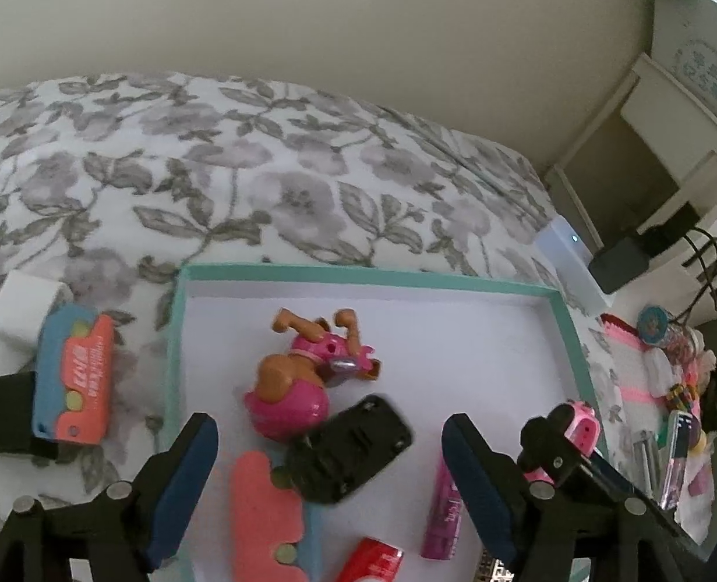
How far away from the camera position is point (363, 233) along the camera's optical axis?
27.4cm

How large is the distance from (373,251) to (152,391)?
0.179 meters

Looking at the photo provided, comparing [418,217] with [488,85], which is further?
[488,85]

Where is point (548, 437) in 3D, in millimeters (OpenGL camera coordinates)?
(95, -69, -147)

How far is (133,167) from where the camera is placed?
229mm

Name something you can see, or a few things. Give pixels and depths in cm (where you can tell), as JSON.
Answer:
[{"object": "coral eraser", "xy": [265, 531], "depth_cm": 12.9}, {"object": "motion-blurred black toy car", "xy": [350, 458]}]

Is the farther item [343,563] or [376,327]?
[376,327]

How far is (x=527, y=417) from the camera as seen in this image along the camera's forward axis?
0.237 meters

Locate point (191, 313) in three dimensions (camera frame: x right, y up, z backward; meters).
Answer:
(-0.096, -0.012, -0.190)

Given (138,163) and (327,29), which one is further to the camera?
(327,29)

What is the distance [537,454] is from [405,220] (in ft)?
0.674

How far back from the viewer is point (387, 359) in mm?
220

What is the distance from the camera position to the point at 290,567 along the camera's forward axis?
12.3 centimetres

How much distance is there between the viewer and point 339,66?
0.392 m

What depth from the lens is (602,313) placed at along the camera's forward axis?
0.365 metres

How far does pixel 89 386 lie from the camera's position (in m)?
0.134

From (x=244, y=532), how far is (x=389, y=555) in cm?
7.2

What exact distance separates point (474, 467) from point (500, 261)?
0.267 meters
